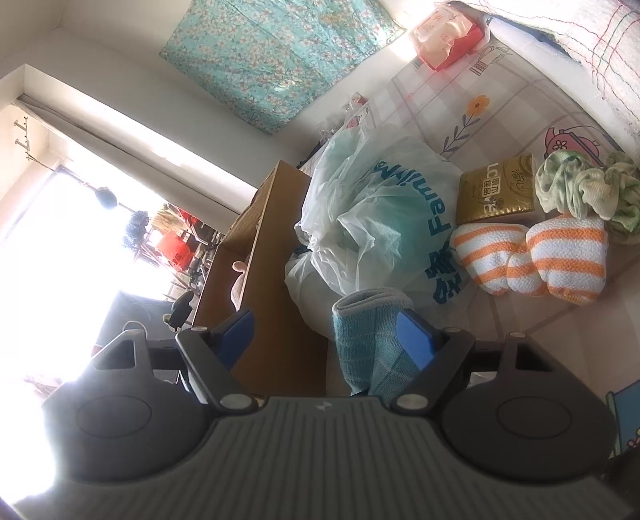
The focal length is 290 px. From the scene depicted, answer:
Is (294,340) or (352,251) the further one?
(294,340)

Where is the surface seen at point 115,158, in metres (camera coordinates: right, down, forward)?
(-1.444, -0.596, 1.646)

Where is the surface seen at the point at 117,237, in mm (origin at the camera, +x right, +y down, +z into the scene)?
(-2099, -70, 2516)

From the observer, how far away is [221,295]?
0.605m

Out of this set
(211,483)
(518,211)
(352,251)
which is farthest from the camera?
(352,251)

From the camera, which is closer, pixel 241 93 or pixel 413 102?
pixel 413 102

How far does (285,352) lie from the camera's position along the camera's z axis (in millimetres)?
309

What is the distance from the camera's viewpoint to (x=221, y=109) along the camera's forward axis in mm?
2016

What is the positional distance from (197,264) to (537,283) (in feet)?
8.205

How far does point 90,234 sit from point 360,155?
10.860ft

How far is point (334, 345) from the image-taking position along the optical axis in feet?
1.125

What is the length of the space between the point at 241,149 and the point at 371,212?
1920mm

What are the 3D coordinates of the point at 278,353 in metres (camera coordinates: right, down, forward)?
(-0.049, 0.116, 0.303)

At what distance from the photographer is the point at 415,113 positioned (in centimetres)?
43.3

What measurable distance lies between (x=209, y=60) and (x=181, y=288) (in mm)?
2205

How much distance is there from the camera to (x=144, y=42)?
1594mm

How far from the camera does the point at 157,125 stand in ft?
5.268

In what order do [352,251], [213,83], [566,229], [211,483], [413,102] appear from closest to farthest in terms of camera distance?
1. [211,483]
2. [566,229]
3. [352,251]
4. [413,102]
5. [213,83]

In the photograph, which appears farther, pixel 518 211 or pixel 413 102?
pixel 413 102

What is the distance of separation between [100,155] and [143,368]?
223.3cm

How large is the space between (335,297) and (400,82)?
0.487m

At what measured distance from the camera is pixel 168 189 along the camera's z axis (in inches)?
71.68

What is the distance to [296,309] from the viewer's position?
13.73 inches
